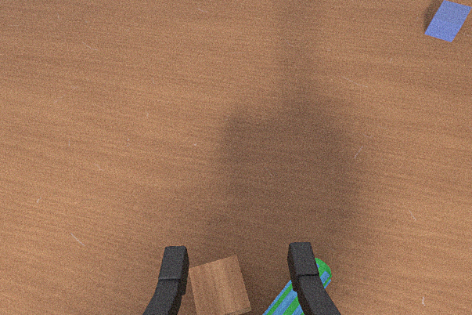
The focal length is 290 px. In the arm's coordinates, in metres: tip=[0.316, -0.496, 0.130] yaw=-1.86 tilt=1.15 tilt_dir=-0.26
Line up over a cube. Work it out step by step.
Cube: pixel (219, 290)
Where the gripper would land if lowered straight down: (246, 285)
Error right in the picture ≈ -0.016 m
Error up in the picture ≈ -0.007 m
Picture right, in the arm's axes = (cos(yaw), sin(yaw)) = (cos(-1.86), sin(-1.86)) = (-0.285, -0.958)
Picture up, in the arm's axes = (-sin(yaw), cos(yaw)) = (0.958, -0.285)
Move = error right × picture right + error up × picture up = -0.016 × (-0.285, -0.958) + (-0.007) × (0.958, -0.285) = (-0.002, 0.017) m
Goal = tip + move = (0.316, -0.496) + (-0.002, 0.017) = (0.314, -0.479) m
Length of the move = √((-0.002)² + 0.017²) = 0.017 m
Lined up before the move (within 0.02 m)? 0.017 < 0.02, so yes
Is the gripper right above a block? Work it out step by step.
Block: pixel (448, 20)
Where the gripper would land if lowered straight down: (246, 285)
Error right in the picture ≈ 0.224 m
Error up in the picture ≈ 0.253 m
Picture right, in the arm's axes = (cos(yaw), sin(yaw)) = (cos(-1.86), sin(-1.86)) = (-0.285, -0.958)
Picture up, in the arm's axes = (-sin(yaw), cos(yaw)) = (0.958, -0.285)
Move = error right × picture right + error up × picture up = 0.224 × (-0.285, -0.958) + 0.253 × (0.958, -0.285) = (0.179, -0.287) m
Goal = tip + move = (0.316, -0.496) + (0.179, -0.287) = (0.495, -0.783) m
Length of the move = √(0.179² + (-0.287)²) = 0.338 m
Lined up (within 0.02 m)? 0.338 ≥ 0.02, so no
